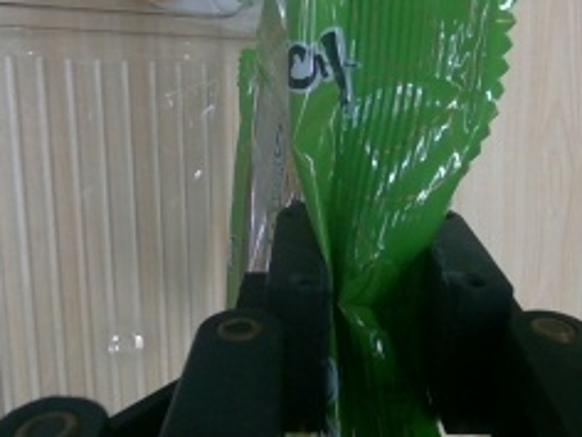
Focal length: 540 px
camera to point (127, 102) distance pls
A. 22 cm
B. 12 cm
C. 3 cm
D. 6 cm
A.
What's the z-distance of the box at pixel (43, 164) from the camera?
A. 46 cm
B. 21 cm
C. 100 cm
B.
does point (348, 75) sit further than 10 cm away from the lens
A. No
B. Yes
A.
